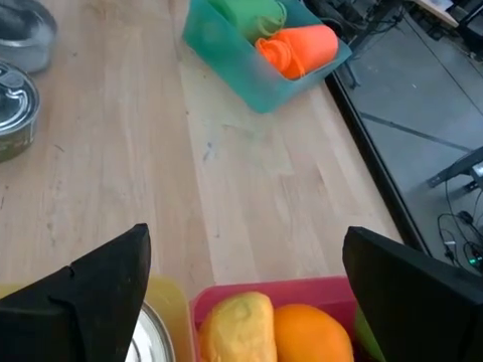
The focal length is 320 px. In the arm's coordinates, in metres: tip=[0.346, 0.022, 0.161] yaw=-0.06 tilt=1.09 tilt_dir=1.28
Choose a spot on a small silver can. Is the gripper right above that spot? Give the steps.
Small silver can: pixel (150, 347)
Going straight down, the gripper lands at: (161, 317)
Error right in the picture ≈ -0.009 m
Error up in the picture ≈ -0.020 m
Picture right, in the arm's axes = (cos(yaw), sin(yaw)) = (cos(-0.06), sin(-0.06)) = (0.998, -0.060)
Picture up, in the arm's axes = (-sin(yaw), cos(yaw)) = (0.060, 0.998)
Move = error right * picture right + error up * picture up = -0.009 * (0.998, -0.060) + (-0.020) * (0.060, 0.998) = (-0.010, -0.019) m
Goal = tip + move = (0.346, 0.022) + (-0.010, -0.019) = (0.336, 0.003) m
Distance to move = sqrt((-0.010)^2 + (-0.019)^2) = 0.021 m
Lined up (within 0.02 m)? 0.021 >= 0.02, so no
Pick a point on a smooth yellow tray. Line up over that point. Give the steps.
Smooth yellow tray: pixel (166, 300)
Going straight down, the gripper lands at: (161, 317)
Error right in the picture ≈ 0.001 m
Error up in the picture ≈ 0.010 m
Picture right, in the arm's axes = (cos(yaw), sin(yaw)) = (cos(-0.06), sin(-0.06)) = (0.998, -0.060)
Picture up, in the arm's axes = (-sin(yaw), cos(yaw)) = (0.060, 0.998)
Move = error right * picture right + error up * picture up = 0.001 * (0.998, -0.060) + 0.010 * (0.060, 0.998) = (0.002, 0.010) m
Goal = tip + move = (0.346, 0.022) + (0.002, 0.010) = (0.348, 0.032) m
Distance to move = sqrt(0.002^2 + 0.010^2) = 0.010 m
Lined up before the move (within 0.02 m)? 0.010 < 0.02, so yes
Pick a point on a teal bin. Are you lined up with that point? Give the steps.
Teal bin: pixel (224, 49)
Going straight down, the gripper lands at: (161, 317)
Error right in the picture ≈ 0.054 m
Error up in the picture ≈ 0.352 m
Picture right, in the arm's axes = (cos(yaw), sin(yaw)) = (cos(-0.06), sin(-0.06)) = (0.998, -0.060)
Picture up, in the arm's axes = (-sin(yaw), cos(yaw)) = (0.060, 0.998)
Move = error right * picture right + error up * picture up = 0.054 * (0.998, -0.060) + 0.352 * (0.060, 0.998) = (0.075, 0.348) m
Goal = tip + move = (0.346, 0.022) + (0.075, 0.348) = (0.421, 0.370) m
Distance to move = sqrt(0.075^2 + 0.348^2) = 0.356 m
Lined up (within 0.02 m)? 0.356 >= 0.02, so no
